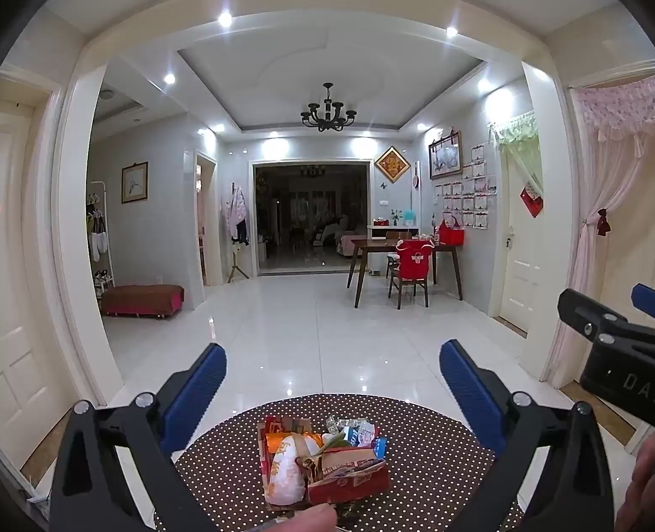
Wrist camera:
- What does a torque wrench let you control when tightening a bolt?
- How much torque is applied
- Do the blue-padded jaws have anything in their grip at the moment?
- No, the jaws are open and aren't holding anything.
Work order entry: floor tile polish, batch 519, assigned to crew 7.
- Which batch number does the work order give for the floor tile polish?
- The work order gives batch 519.
- Estimate depth: the round table at <436, 462>.
- Roughly 0.32m from the viewpoint.
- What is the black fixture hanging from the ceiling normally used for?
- Lighting
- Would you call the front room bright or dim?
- Bright
